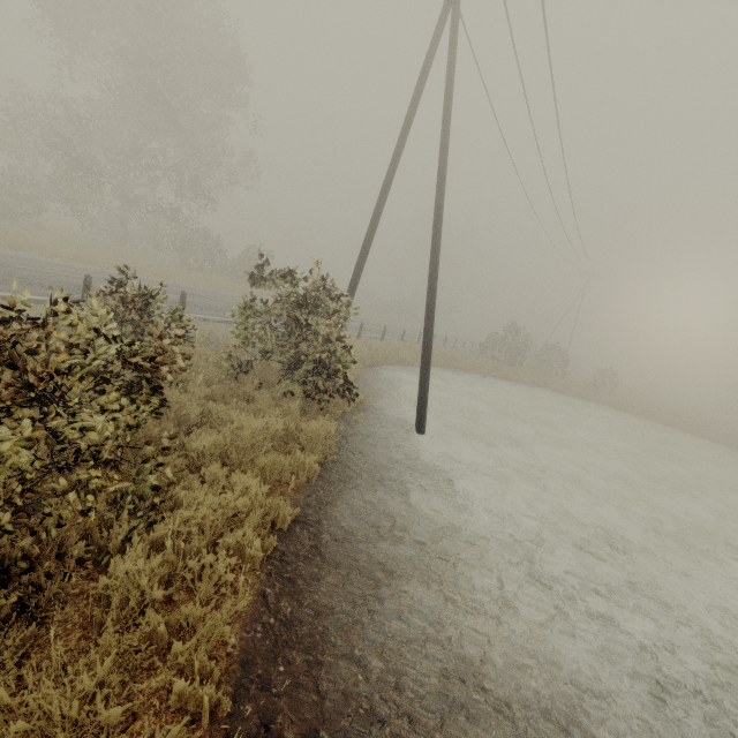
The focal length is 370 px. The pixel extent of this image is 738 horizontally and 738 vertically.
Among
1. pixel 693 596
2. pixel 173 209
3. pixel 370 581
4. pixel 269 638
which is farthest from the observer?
pixel 173 209

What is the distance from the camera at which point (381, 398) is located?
1161cm

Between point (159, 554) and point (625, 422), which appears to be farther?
point (625, 422)

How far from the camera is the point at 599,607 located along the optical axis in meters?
5.18

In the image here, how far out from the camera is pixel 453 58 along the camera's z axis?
9109 mm

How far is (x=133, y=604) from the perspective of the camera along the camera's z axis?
2.88m

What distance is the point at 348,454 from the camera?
7109 mm

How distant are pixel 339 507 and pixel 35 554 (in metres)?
3.51

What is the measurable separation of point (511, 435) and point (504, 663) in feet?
30.9

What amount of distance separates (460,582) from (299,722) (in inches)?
104

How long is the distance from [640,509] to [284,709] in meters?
10.4

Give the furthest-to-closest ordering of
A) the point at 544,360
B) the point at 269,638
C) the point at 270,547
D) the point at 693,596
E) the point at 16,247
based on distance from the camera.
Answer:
1. the point at 544,360
2. the point at 16,247
3. the point at 693,596
4. the point at 270,547
5. the point at 269,638

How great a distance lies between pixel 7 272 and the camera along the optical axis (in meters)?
10.6

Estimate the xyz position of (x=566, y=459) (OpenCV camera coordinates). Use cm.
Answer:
(636, 291, 1188)

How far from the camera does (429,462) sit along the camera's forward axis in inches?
316

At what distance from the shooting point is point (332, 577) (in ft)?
13.5

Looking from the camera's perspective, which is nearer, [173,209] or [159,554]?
[159,554]

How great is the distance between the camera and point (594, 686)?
152 inches

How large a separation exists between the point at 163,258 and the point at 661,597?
32.2m

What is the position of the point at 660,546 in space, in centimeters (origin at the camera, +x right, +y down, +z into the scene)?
(619, 376, 785)

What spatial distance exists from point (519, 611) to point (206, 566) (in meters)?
3.74

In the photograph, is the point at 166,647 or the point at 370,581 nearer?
the point at 166,647
